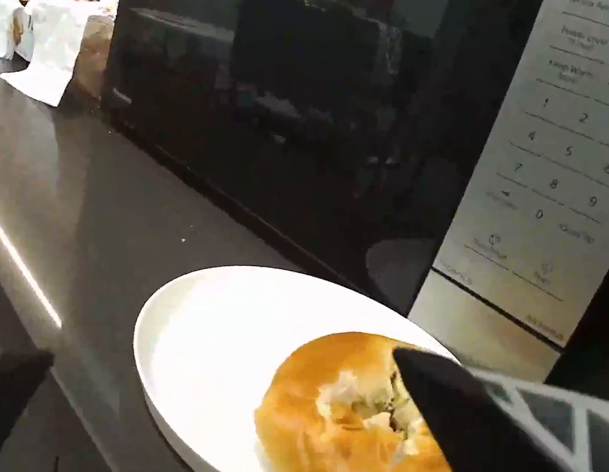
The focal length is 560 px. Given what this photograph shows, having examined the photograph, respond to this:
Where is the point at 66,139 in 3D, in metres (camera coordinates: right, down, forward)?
(-0.230, -0.095, 0.509)

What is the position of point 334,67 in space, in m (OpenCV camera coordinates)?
(0.022, -0.114, 0.373)

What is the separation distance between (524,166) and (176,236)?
0.772 feet

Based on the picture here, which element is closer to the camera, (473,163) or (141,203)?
(473,163)

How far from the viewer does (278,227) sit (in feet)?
1.38

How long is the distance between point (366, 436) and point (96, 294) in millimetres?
173

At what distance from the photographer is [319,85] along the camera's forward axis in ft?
1.26

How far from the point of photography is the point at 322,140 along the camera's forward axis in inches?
15.16

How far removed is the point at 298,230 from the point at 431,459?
220 millimetres

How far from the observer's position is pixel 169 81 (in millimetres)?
498

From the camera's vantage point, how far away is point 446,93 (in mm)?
322

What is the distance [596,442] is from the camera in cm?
7.7

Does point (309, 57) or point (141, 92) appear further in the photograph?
point (141, 92)

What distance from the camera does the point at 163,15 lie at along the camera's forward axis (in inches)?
19.49

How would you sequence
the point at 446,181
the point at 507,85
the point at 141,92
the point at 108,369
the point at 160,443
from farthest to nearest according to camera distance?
the point at 141,92, the point at 446,181, the point at 507,85, the point at 108,369, the point at 160,443

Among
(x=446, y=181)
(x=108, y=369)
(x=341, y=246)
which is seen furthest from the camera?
(x=341, y=246)

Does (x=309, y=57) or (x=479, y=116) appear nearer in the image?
(x=479, y=116)

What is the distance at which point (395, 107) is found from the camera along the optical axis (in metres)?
0.34

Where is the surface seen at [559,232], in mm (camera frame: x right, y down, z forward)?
(129, -1, 286)

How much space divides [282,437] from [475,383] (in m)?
0.13

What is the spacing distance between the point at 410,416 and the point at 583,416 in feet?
0.53

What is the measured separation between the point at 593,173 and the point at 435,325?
12.2cm

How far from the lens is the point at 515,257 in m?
0.30
